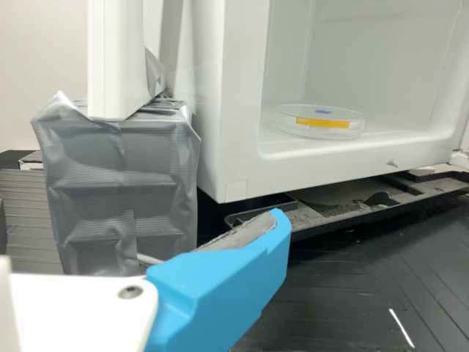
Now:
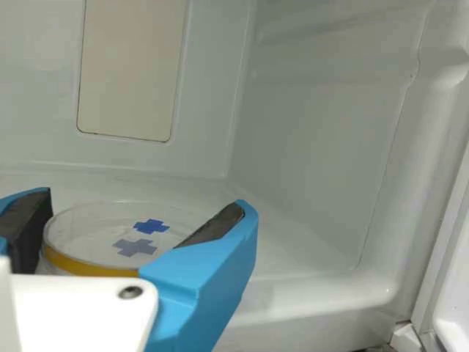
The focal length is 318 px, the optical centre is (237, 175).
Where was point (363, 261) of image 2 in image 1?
[432, 120]
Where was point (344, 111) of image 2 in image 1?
[412, 36]
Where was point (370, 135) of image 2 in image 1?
[432, 47]
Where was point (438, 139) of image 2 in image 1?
out of view
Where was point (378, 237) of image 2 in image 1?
[442, 104]
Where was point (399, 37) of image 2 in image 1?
out of view
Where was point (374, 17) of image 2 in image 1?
out of view
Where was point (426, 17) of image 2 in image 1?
out of view
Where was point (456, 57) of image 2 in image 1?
out of view
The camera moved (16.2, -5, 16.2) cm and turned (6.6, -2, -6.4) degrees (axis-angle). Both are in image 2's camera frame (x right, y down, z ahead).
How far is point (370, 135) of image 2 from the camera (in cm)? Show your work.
Match in image 1: (432, 47)
Lens distortion: small
Without the rotation = (432, 47) rotated by (-6.6, 2, 6.4) degrees = (451, 108)
Shift in x = 451 - 370 = 81 px
Pixels from centre = 451 - 237 = 214 px
Depth = (focal length * move right - pixels from centre * move ahead) / shift = (318 * 16.2 - 214 * 16.2) / 81 = (5151.6 - 3466.8) / 81 = 1684.8 / 81 = 20.8 cm
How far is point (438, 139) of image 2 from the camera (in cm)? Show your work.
Match in image 1: out of view, so can't triangulate
Depth by eye ≈ 17.6 cm
